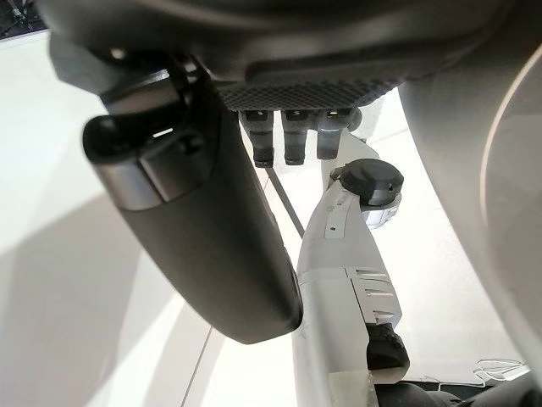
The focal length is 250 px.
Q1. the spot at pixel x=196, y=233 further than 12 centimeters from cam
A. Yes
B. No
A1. B

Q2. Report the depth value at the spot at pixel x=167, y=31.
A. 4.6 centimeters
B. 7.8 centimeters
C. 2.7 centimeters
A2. A

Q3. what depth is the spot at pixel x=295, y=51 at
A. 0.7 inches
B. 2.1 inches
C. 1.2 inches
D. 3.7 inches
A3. B

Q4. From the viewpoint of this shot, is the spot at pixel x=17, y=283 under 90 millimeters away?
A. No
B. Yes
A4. A

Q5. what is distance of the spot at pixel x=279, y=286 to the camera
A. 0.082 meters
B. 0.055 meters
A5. A

